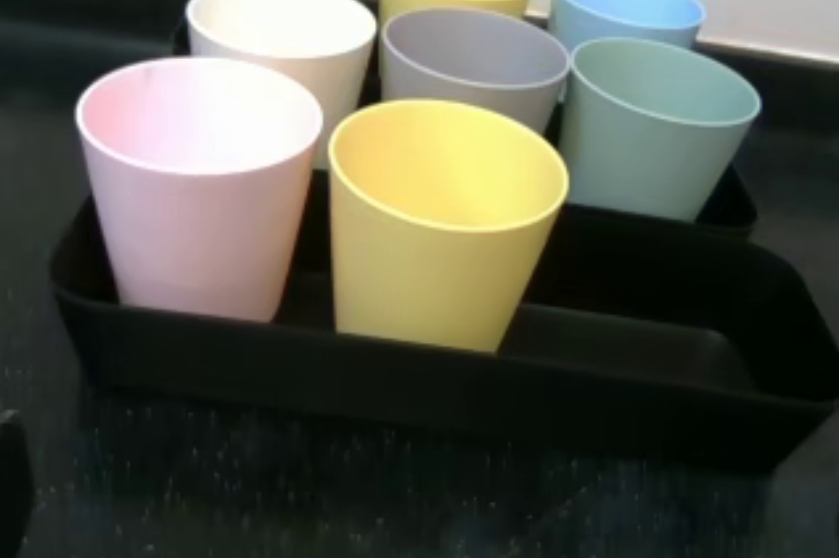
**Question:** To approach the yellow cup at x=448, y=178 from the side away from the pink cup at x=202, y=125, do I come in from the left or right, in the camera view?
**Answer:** right

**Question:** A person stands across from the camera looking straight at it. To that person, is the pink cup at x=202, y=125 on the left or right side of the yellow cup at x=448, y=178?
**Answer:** right

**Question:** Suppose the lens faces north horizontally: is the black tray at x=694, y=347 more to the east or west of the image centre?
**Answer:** east

